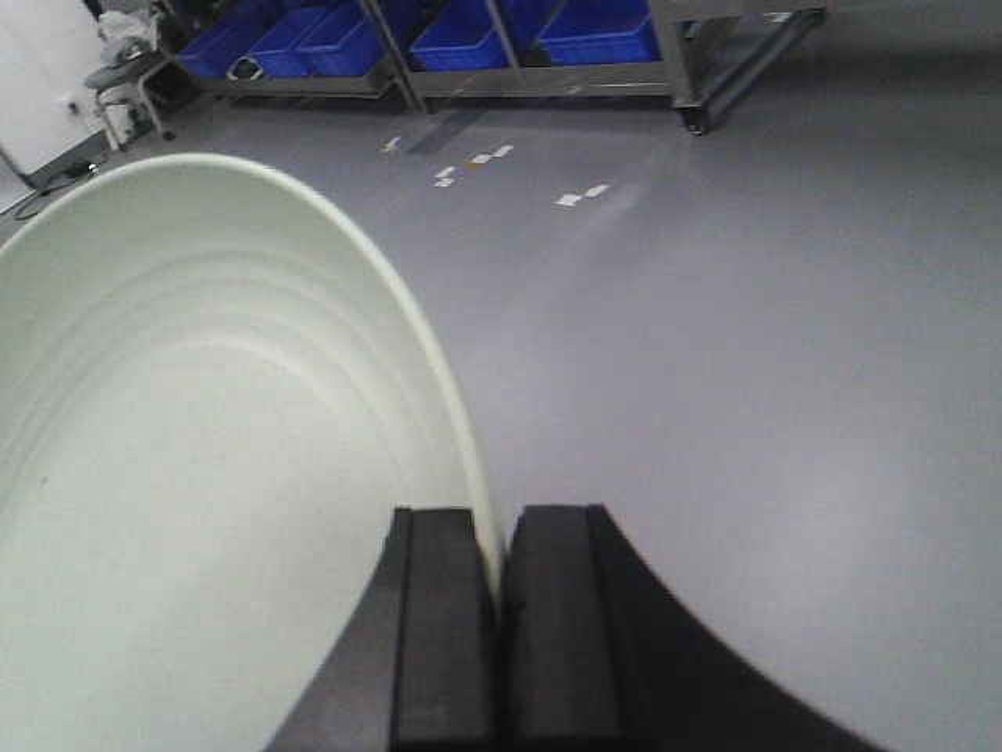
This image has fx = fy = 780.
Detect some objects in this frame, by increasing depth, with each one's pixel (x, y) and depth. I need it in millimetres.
metal shelving rack: [689, 33], 2107 mm
blue plastic bin: [584, 32], 2486 mm
blue plastic bin: [464, 36], 2965 mm
blue plastic bin: [345, 43], 3017 mm
blue plastic bin: [277, 54], 3368 mm

